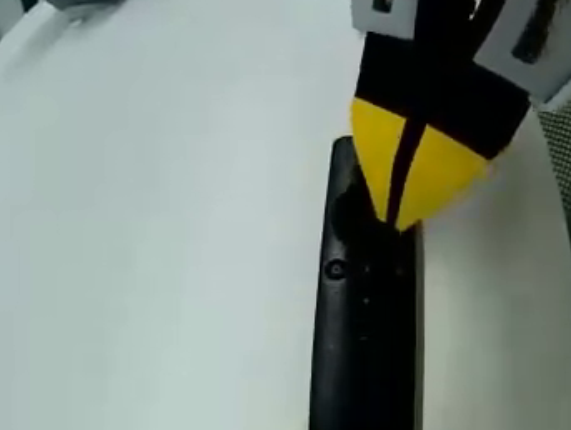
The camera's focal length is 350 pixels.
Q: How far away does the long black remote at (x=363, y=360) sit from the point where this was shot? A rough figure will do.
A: The long black remote at (x=363, y=360) is at a depth of 0.12 meters.
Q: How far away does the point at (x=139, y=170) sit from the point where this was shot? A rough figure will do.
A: The point at (x=139, y=170) is at a depth of 0.20 meters.
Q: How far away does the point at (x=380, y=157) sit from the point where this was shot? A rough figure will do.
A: The point at (x=380, y=157) is at a depth of 0.11 meters.
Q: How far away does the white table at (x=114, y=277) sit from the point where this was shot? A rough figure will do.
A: The white table at (x=114, y=277) is at a depth of 0.17 meters.
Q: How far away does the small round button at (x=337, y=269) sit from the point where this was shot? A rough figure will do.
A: The small round button at (x=337, y=269) is at a depth of 0.14 meters.
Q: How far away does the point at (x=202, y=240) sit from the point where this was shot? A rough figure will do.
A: The point at (x=202, y=240) is at a depth of 0.17 meters.
